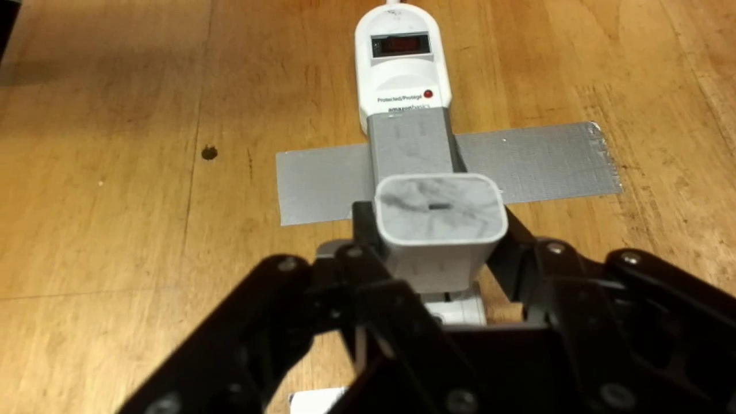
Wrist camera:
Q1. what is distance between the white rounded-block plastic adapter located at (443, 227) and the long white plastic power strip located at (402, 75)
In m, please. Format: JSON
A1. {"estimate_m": 0.121}

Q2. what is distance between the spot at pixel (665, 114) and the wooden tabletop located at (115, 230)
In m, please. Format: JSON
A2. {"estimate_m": 0.322}

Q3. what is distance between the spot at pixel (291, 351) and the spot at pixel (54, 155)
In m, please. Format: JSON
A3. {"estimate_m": 0.232}

